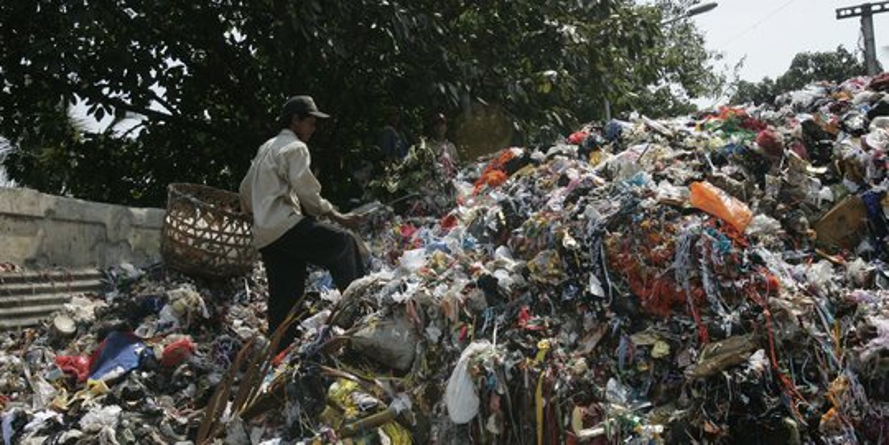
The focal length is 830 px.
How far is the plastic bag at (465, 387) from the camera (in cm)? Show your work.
Edges: (477, 341), (457, 424)
Real size ≈ 31.3 cm
Apparent size = √((477 - 457)² + (424 - 341)²) = 85 px
Depth = focal length · real size / apparent size = 830 · 31.3 / 85 = 305.6 cm
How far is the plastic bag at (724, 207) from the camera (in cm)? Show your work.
Edges: (688, 187), (750, 222)
Real size ≈ 30.6 cm
Apparent size = √((750 - 688)² + (222 - 187)²) = 71 px
Depth = focal length · real size / apparent size = 830 · 30.6 / 71 = 357.7 cm
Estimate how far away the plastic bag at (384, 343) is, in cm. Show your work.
Edges: (350, 343), (417, 343)
Real size ≈ 28.1 cm
Apparent size = 417 - 350 = 67 px
Depth = focal length · real size / apparent size = 830 · 28.1 / 67 = 348.1 cm
